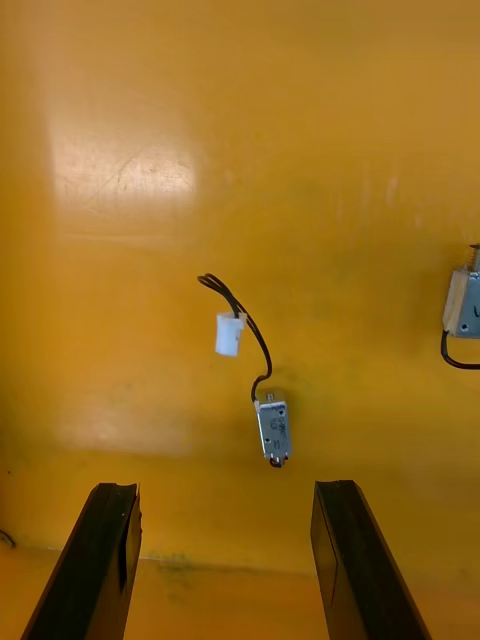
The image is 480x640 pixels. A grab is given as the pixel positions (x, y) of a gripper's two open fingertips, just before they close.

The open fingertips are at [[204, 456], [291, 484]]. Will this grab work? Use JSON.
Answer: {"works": false, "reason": "slips"}

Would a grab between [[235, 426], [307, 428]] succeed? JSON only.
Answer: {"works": true}

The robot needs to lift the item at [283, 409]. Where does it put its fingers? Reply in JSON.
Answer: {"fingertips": [[226, 431], [319, 425]]}

